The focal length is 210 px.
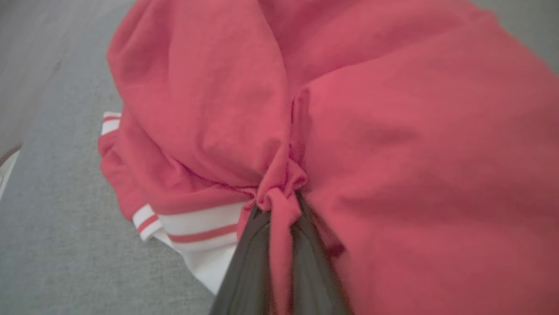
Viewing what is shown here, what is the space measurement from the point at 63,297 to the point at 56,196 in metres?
0.063

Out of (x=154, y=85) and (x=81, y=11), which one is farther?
(x=81, y=11)

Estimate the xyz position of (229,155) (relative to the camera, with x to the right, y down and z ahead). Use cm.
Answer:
(-2.1, -0.5, 8.7)

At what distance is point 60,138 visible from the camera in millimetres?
150

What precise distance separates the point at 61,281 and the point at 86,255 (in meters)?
0.020

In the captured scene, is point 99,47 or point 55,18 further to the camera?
point 55,18

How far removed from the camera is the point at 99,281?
105mm

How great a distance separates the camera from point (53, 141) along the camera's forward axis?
0.151 meters

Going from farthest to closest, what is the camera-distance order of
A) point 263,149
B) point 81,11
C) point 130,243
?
1. point 81,11
2. point 130,243
3. point 263,149

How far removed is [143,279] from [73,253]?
0.050m

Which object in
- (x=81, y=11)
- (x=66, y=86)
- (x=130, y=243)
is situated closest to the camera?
(x=130, y=243)

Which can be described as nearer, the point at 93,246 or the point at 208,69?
the point at 208,69

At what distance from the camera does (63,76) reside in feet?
0.606

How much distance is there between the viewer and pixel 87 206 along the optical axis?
12.3 centimetres

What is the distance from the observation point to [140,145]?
4.11 inches

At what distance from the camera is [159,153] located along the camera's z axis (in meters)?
0.105

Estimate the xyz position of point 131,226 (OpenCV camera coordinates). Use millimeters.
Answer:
(-80, 32, 113)

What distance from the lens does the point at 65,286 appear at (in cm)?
10.7

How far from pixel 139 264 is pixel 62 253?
0.053 meters

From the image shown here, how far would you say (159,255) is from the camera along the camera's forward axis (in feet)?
0.346

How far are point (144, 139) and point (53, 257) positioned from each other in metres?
0.091

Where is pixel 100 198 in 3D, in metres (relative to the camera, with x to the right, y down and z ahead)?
(-0.106, 0.019, 0.123)

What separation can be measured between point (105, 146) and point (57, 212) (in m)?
0.054
